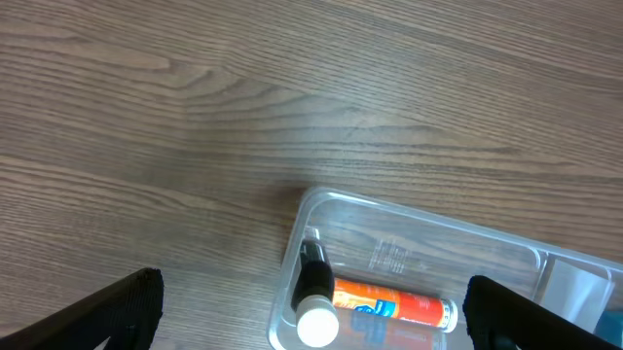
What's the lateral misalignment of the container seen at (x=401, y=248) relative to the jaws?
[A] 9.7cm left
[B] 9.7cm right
[B]

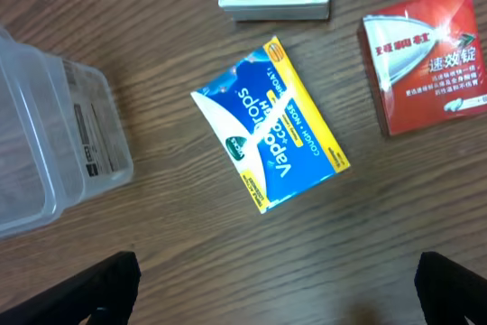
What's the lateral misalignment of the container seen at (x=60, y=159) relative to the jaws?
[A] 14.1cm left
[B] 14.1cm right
[A]

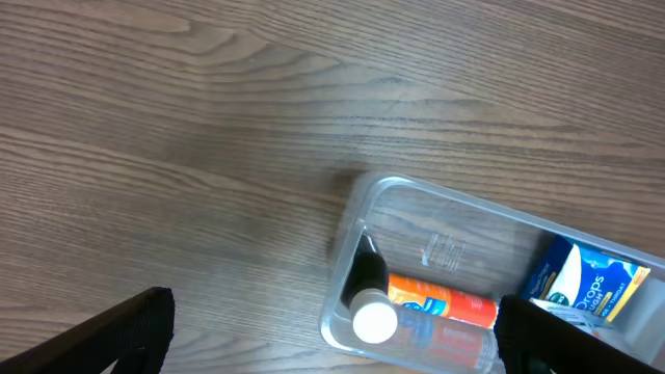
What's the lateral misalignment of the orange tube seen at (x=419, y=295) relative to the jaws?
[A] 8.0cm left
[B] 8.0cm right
[B]

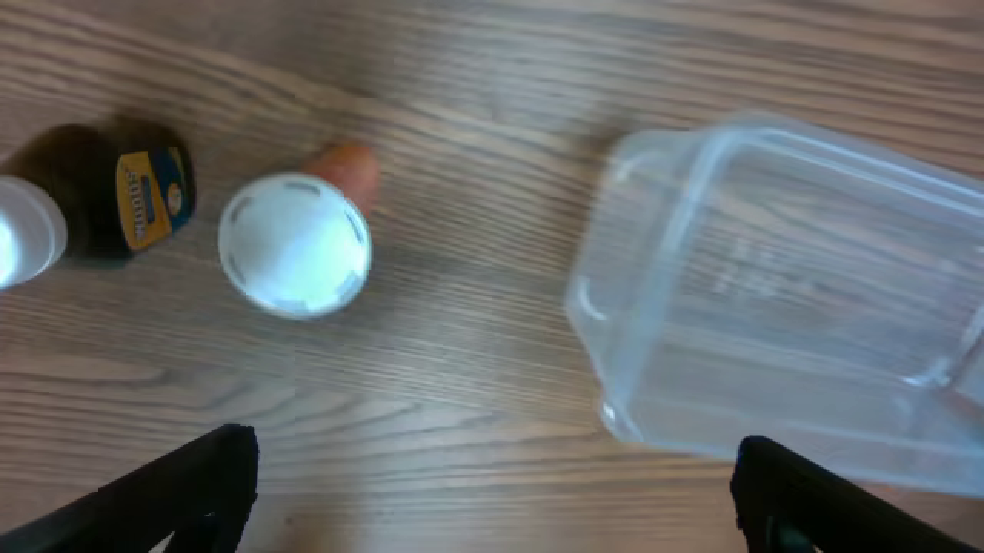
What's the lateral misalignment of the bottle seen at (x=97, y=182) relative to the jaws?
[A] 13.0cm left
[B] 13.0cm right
[A]

